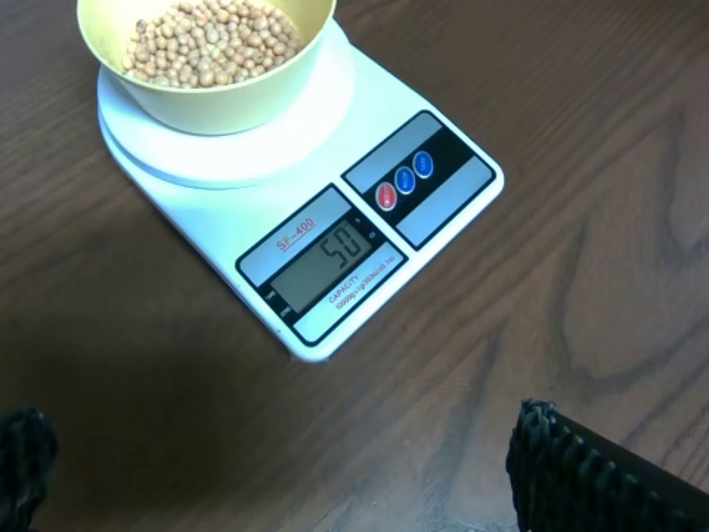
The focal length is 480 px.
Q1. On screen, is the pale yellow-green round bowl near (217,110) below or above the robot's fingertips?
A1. The pale yellow-green round bowl near (217,110) appears above the robot's fingertips in the image.

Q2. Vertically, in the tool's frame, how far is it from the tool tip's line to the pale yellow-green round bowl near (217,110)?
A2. Shift 4 cm up to line up.

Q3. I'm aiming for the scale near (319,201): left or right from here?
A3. I'm going with right.

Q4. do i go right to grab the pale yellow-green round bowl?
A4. No.

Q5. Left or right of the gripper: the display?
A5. Easy: right.

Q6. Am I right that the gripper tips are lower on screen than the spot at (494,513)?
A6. No.

